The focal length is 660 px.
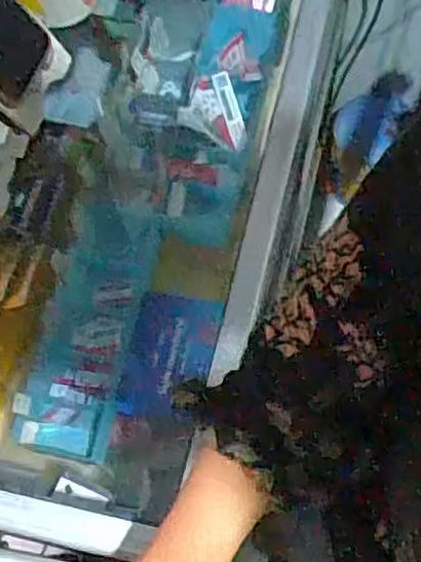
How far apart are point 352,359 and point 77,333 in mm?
414

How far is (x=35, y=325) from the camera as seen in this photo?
876 mm

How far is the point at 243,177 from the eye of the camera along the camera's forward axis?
775mm

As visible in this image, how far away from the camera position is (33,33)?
0.610 metres

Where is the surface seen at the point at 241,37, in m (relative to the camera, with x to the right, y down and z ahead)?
(0.037, -0.284, 0.827)

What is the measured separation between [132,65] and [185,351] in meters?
0.340

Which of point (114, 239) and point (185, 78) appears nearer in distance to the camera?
point (114, 239)

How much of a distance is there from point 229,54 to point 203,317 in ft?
1.098

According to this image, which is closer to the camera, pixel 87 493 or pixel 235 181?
pixel 87 493

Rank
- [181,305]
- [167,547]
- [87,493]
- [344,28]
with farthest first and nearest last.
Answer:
[344,28] > [181,305] > [87,493] > [167,547]

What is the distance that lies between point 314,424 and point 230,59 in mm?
568

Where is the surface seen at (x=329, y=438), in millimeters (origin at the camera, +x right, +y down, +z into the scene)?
(67, 88, 363)

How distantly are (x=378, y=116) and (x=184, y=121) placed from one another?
2.755ft

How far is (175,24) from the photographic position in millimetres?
845

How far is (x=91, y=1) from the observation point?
69.6cm

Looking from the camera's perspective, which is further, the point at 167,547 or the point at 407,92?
the point at 407,92

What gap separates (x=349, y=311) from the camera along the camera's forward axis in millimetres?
345

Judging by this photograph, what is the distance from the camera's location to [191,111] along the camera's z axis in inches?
30.29

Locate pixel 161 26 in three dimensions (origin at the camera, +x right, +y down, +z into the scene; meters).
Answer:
(-0.058, -0.300, 0.834)

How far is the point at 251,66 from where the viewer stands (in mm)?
829

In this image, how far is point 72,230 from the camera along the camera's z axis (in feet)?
2.367

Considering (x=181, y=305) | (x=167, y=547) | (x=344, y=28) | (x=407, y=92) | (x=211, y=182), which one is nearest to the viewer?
(x=167, y=547)

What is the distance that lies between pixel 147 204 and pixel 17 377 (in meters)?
0.314
